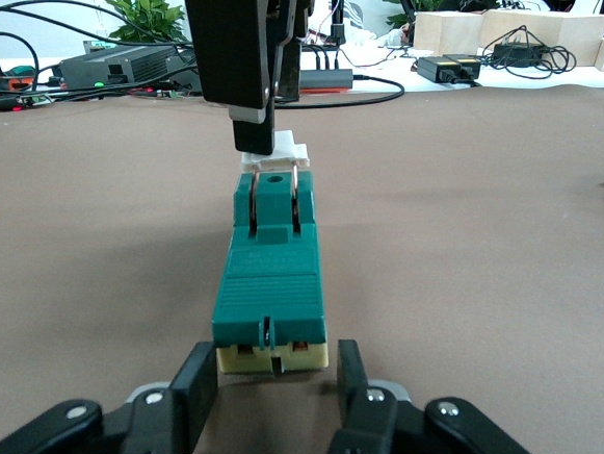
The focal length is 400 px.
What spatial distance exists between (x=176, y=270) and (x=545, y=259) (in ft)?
0.686

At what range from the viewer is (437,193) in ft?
0.994

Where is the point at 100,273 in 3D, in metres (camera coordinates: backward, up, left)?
(-0.230, -0.026, 0.115)

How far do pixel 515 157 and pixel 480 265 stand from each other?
189mm

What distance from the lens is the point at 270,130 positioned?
206 mm

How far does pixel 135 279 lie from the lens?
8.80 inches

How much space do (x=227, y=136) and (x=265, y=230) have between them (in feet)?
0.902

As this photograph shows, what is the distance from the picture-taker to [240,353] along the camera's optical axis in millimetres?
156

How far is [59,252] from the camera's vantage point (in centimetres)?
25.1

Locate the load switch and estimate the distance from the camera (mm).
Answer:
[270, 278], 171 mm

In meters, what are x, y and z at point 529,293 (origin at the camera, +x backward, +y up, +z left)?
(-0.199, -0.033, -0.115)

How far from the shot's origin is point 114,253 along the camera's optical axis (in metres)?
0.247

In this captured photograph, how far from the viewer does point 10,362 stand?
17.4cm

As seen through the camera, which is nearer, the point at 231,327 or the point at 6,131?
the point at 231,327

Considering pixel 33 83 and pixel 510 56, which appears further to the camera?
pixel 510 56

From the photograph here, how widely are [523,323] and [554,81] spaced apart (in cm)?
65.4

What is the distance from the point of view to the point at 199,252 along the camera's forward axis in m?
0.245

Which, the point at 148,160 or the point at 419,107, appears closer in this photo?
the point at 148,160
